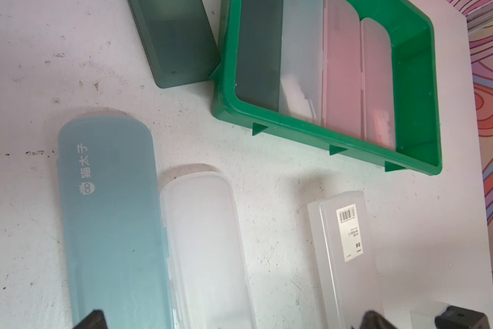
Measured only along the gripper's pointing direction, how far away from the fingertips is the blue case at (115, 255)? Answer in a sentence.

Only counting the approach direction, the blue case at (115, 255) is forward of the fingertip plane by 10.2 cm.

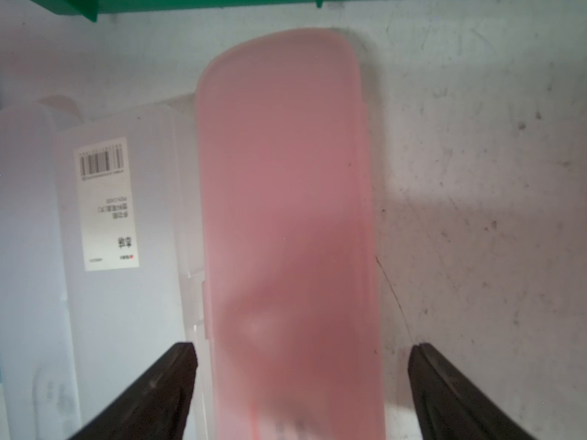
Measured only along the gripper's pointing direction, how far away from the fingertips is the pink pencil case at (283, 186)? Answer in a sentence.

Only counting the approach direction, the pink pencil case at (283, 186) is forward of the fingertip plane by 4.0 cm.

